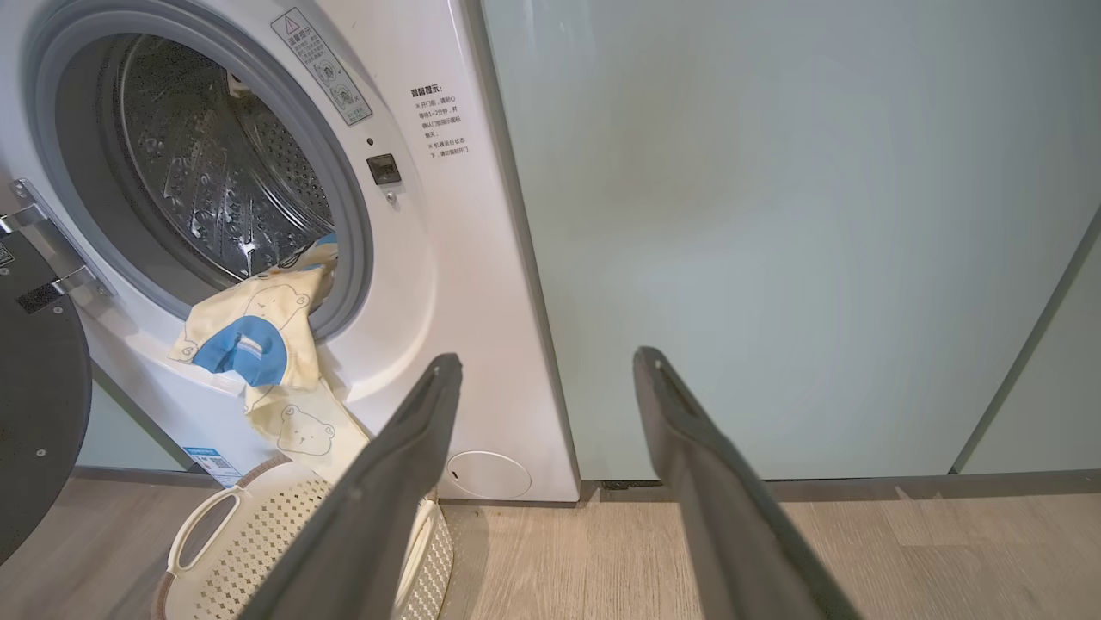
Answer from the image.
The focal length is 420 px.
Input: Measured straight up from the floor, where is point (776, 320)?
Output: Relative to the floor, the height of point (776, 320) is 32.9 cm.
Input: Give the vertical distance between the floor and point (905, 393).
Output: Point (905, 393) is 22.8 cm above the floor.
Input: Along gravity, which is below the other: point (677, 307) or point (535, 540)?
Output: The one that's lower is point (535, 540).
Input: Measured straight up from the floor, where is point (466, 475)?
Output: Relative to the floor, the height of point (466, 475) is 9.6 cm.
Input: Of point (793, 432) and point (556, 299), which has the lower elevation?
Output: The one that's lower is point (793, 432).
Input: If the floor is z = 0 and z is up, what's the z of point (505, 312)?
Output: Relative to the floor, the height of point (505, 312) is 35.9 cm.
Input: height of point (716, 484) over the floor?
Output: Measured up from the floor, point (716, 484) is at 50.0 cm.
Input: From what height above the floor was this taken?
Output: The lens's height over the floor is 56.8 cm.
